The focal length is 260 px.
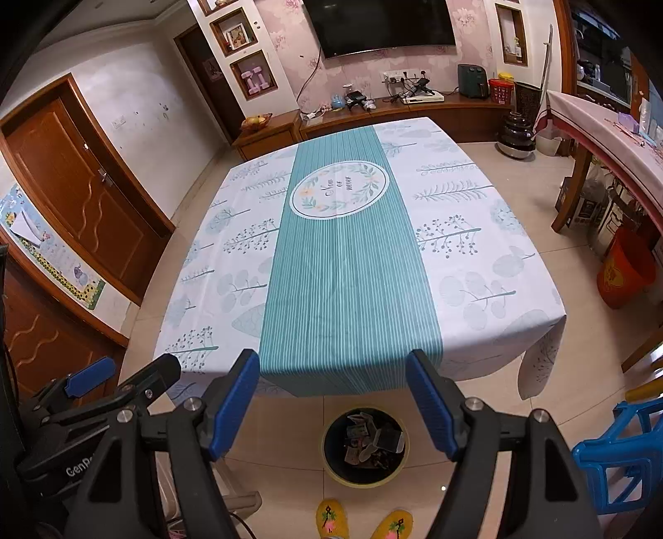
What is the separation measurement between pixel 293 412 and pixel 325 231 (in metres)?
0.765

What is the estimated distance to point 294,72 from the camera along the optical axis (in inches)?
58.70

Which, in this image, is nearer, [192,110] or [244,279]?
[244,279]

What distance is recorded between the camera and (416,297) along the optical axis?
0.301 meters

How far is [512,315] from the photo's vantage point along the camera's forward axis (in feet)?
0.810

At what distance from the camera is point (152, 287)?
1.680 metres

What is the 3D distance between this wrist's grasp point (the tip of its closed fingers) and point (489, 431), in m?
0.086

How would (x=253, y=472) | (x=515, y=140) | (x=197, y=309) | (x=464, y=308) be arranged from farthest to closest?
1. (x=515, y=140)
2. (x=253, y=472)
3. (x=197, y=309)
4. (x=464, y=308)

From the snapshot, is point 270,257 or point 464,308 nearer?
point 464,308

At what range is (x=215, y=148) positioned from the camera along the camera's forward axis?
287.8 centimetres

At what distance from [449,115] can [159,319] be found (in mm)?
2560

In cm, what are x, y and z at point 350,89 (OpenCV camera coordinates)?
(14.7, -161.4, 162.2)

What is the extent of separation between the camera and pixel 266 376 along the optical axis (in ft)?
1.011

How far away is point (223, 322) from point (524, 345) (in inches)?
17.25

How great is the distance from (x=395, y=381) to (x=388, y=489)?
643 mm

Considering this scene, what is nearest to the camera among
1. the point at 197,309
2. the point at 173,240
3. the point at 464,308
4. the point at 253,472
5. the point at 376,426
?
the point at 464,308

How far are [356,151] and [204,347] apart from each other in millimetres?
535

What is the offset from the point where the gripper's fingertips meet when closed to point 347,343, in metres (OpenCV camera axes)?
(0.016, 0.032, 0.164)

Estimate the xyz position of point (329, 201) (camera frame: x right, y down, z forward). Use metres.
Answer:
(-0.005, -0.157, 0.457)

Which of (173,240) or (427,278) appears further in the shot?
(173,240)

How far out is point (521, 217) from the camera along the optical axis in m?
1.085

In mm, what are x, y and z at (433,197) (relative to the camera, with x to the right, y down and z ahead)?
(174, -152, 392)

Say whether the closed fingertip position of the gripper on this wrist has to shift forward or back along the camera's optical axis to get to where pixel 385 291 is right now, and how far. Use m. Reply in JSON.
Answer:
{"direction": "forward", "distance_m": 0.189}

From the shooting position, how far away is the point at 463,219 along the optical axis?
348 millimetres

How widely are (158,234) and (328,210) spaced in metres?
2.384

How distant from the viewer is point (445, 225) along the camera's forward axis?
0.352 meters

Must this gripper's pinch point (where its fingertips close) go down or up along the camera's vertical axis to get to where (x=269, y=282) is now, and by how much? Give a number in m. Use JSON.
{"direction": "up", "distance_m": 0.040}
